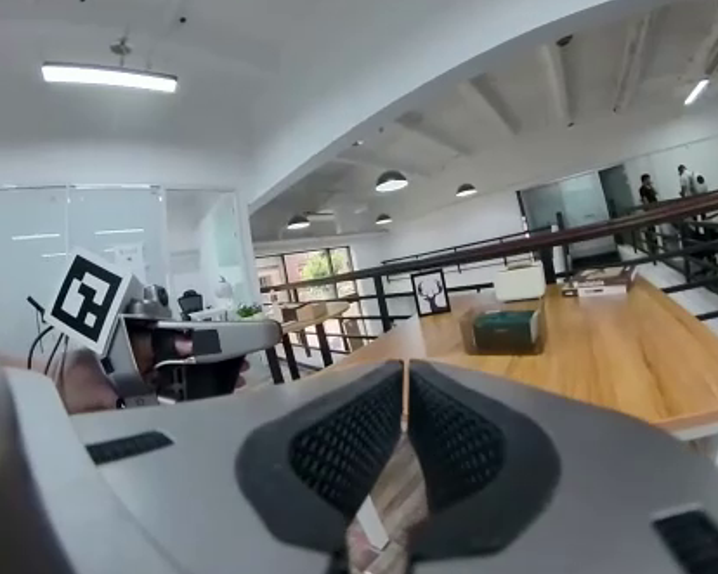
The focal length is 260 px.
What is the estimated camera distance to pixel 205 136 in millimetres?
3059

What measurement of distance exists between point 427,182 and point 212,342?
725.1cm

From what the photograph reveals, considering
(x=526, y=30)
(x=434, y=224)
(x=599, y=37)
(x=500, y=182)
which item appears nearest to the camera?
(x=526, y=30)

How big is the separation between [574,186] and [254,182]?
20.675 ft

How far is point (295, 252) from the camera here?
6.15m

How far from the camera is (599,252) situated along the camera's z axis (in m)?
4.23

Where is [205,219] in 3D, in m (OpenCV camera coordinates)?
(-2.328, -0.921, 3.652)

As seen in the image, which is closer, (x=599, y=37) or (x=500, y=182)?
(x=599, y=37)

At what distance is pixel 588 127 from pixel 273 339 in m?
6.75

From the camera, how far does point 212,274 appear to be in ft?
12.86

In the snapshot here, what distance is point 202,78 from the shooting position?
2.53 m

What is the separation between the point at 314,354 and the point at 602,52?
6.01 m

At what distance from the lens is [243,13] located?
171.9 cm

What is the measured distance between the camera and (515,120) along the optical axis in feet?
14.25

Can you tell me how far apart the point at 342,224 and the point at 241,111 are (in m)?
3.74

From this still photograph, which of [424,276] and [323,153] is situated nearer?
[424,276]

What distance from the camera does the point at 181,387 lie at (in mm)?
209

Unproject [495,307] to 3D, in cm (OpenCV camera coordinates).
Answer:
(56.3, 10.4, 101.4)

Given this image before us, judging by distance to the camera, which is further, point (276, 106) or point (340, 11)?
point (276, 106)

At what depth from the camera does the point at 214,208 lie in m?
3.61

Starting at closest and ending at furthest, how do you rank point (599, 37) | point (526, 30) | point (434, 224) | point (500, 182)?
point (526, 30), point (599, 37), point (500, 182), point (434, 224)

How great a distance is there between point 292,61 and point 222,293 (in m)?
2.73

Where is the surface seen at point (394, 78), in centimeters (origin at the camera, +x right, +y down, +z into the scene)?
(21.8, -152.4, 153.6)
